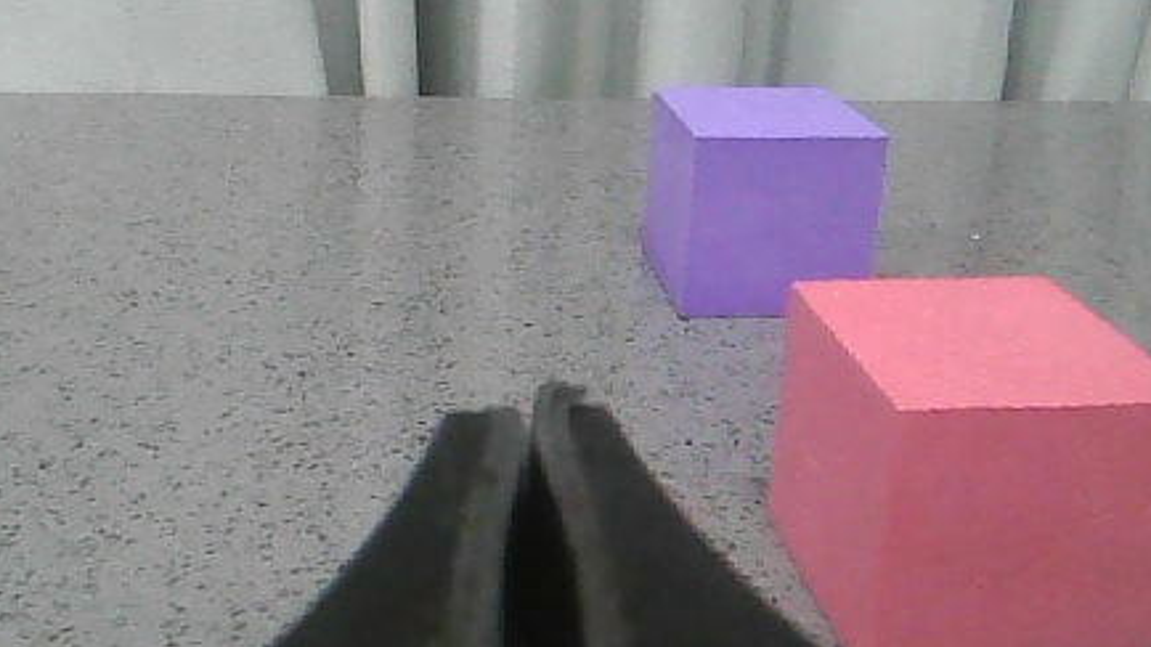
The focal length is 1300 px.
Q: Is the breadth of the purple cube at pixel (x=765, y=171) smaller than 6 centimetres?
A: No
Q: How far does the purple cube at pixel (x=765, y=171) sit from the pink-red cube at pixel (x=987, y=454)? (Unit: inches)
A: Approximately 6.6 inches
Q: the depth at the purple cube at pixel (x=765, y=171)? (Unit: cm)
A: Approximately 39.2 centimetres
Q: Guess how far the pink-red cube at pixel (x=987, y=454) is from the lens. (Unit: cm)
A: Approximately 23.5 centimetres
